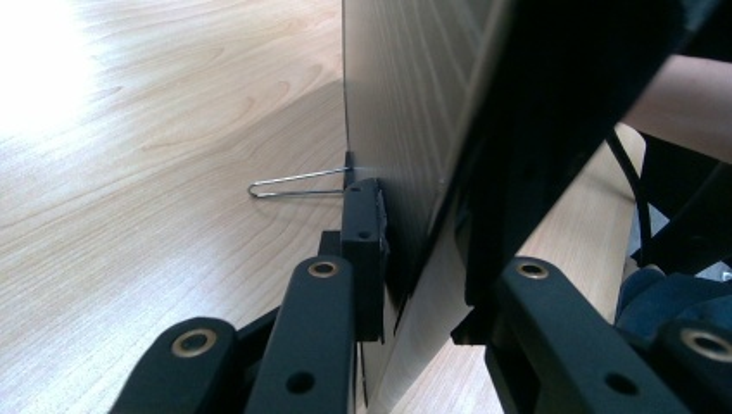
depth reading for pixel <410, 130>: 72 mm
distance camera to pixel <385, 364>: 110 mm
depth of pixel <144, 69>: 293 mm
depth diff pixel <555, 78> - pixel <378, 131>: -83 mm
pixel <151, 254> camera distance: 217 mm
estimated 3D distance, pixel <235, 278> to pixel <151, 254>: 50 mm
